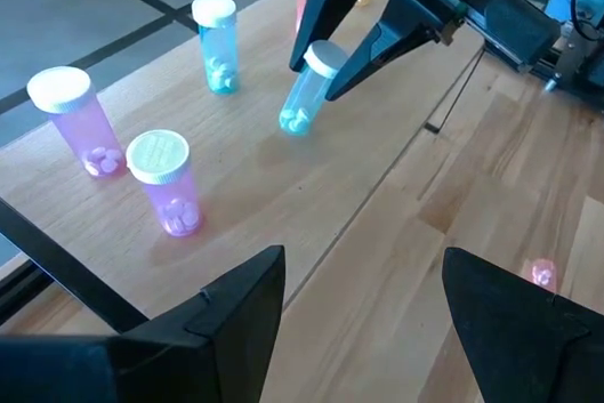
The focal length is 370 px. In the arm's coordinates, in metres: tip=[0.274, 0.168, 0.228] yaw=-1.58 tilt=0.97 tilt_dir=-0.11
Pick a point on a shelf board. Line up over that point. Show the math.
Shelf board: at (256, 220)
Spot straight below the gripper: (309, 390)
Offset right in the image ≈ -0.047 m
Offset up in the image ≈ 0.069 m
Image right, in the arm's axes = (cos(yaw), sin(yaw)) = (cos(-1.58), sin(-1.58)) = (-0.009, -1.000)
Image up, in the arm's axes = (-sin(yaw), cos(yaw)) = (1.000, -0.009)
Move = offset right × image right + offset up × image up = -0.047 × (-0.009, -1.000) + 0.069 × (1.000, -0.009) = (0.069, 0.046) m
New position = tip + move = (0.274, 0.168) + (0.069, 0.046) = (0.343, 0.214) m
Distance to move = √(0.069² + 0.046²) = 0.083 m
Already lined up (within 0.02 m)? 0.083 ≥ 0.02, so no
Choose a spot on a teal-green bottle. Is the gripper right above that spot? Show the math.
Teal-green bottle: at (215, 43)
Spot straight below the gripper: (309, 390)
Offset right in the image ≈ -0.086 m
Offset up in the image ≈ 0.174 m
Image right, in the arm's axes = (cos(yaw), sin(yaw)) = (cos(-1.58), sin(-1.58)) = (-0.009, -1.000)
Image up, in the arm's axes = (-sin(yaw), cos(yaw)) = (1.000, -0.009)
Move = offset right × image right + offset up × image up = -0.086 × (-0.009, -1.000) + 0.174 × (1.000, -0.009) = (0.175, 0.084) m
New position = tip + move = (0.274, 0.168) + (0.175, 0.084) = (0.449, 0.252) m
Distance to move = √(0.175² + 0.084²) = 0.194 m
Lined up (within 0.02 m)? 0.194 ≥ 0.02, so no
